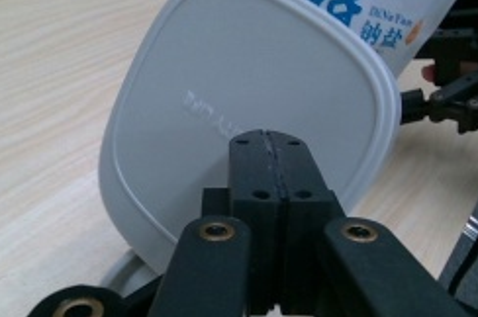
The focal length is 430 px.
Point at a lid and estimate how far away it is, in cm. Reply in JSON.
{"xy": [251, 63], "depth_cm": 12.6}
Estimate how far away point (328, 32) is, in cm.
11.5
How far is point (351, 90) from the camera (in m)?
0.117
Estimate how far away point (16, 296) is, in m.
0.210
